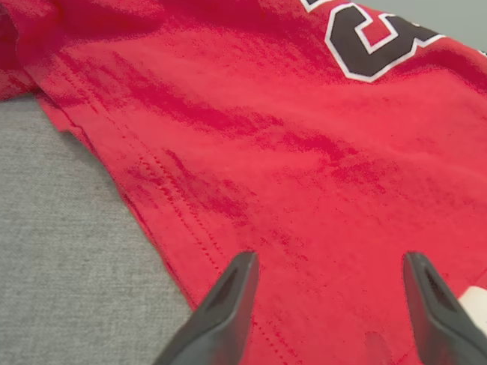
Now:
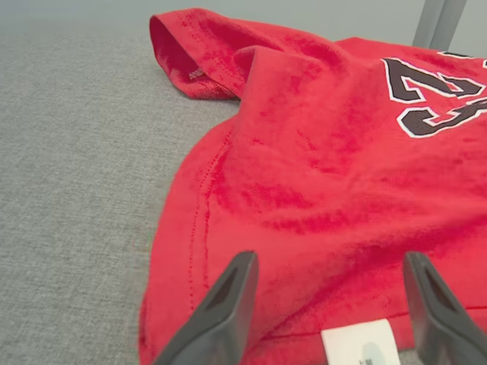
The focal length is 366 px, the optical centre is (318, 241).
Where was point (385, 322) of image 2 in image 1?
out of view
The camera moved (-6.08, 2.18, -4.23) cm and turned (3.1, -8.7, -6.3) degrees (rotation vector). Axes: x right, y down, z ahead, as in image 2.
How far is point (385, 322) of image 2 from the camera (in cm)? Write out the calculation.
Match in image 1: out of view, so can't triangulate
Estimated depth ≈ 13.7 cm
